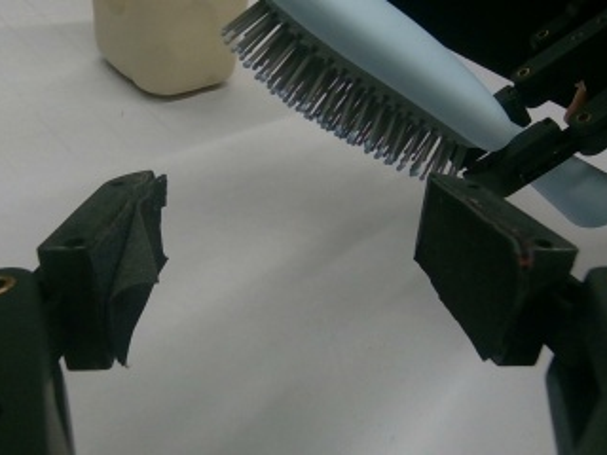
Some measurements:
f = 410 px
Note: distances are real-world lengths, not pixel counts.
A straight line from point column 86, row 211 to point column 528, row 344 would be 4 inches long.
From the viewpoint of this photo, point column 293, row 351 is 7 inches away.
Measured from the camera, point column 465, row 162 is 7 inches away.
The z-distance from the camera to point column 418, row 383 is 7 inches.
Depth comparison of point column 528, row 344 and point column 82, row 101: the farther is point column 82, row 101.
Point column 86, row 211 appears at a camera distance of 3 inches.
Measured from the camera, point column 446, row 188 is 4 inches away.
